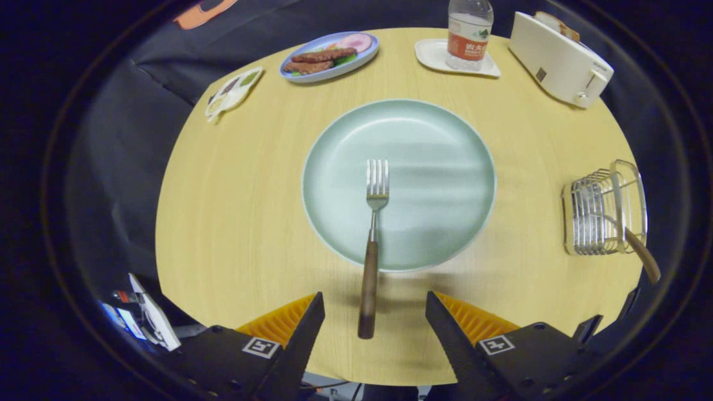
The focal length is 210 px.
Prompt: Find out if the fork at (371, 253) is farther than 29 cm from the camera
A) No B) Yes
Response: A

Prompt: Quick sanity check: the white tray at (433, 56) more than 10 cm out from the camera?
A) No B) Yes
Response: B

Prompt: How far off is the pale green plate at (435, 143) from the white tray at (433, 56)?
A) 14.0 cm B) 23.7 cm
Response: B

